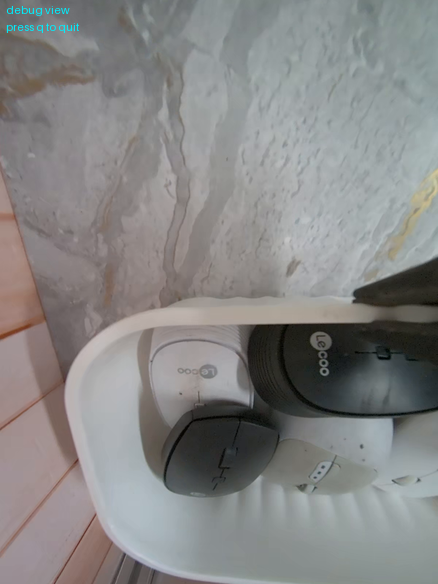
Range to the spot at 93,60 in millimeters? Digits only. 132
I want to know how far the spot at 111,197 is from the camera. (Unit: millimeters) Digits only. 146
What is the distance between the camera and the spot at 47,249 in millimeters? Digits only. 156
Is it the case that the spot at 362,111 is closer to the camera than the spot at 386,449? Yes
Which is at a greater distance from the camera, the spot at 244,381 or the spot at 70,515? spot at 70,515
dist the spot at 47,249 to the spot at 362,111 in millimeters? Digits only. 177
